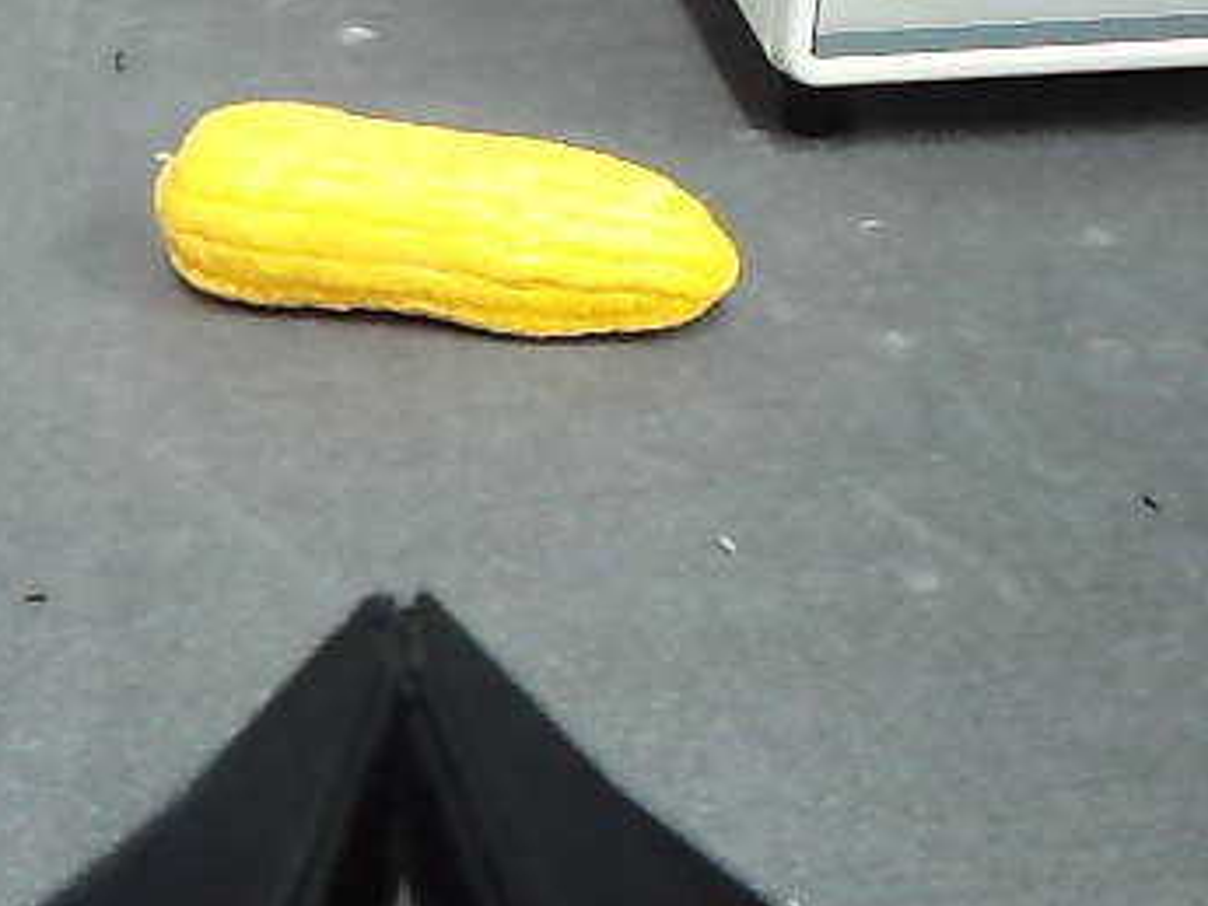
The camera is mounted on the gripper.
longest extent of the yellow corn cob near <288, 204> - 13 centimetres.
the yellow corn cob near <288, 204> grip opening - 4 centimetres.
